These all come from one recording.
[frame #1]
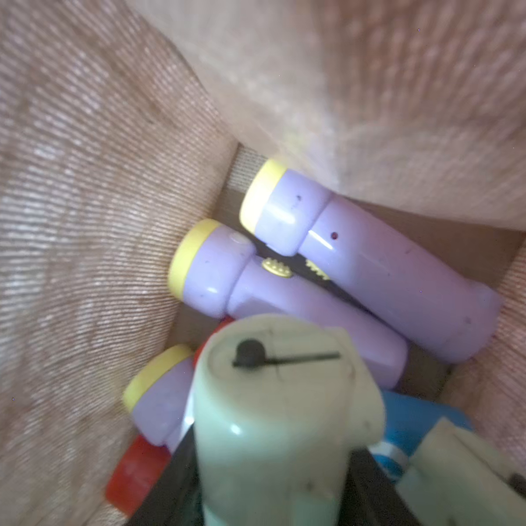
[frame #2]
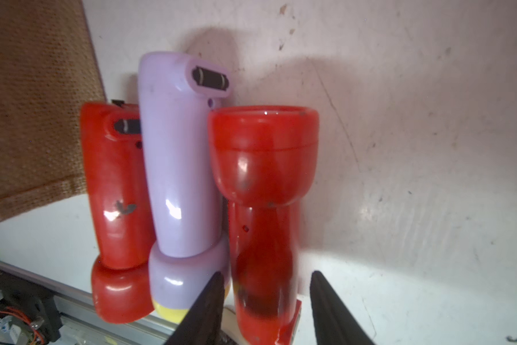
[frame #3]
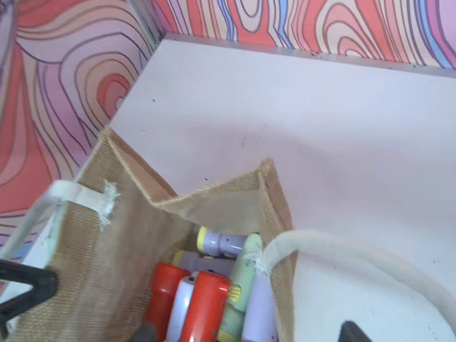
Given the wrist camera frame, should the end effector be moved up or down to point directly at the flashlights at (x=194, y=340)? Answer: Down.
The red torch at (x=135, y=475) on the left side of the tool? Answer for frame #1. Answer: Yes.
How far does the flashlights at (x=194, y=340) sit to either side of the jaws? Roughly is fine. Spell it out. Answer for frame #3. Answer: Left six centimetres.
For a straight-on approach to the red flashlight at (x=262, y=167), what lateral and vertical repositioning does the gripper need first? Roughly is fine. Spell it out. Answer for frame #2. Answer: Left zero centimetres / up six centimetres.
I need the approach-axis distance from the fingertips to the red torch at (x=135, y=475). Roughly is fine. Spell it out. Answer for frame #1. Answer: Four centimetres.
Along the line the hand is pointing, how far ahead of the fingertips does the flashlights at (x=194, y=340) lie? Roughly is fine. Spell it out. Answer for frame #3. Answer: Eleven centimetres.
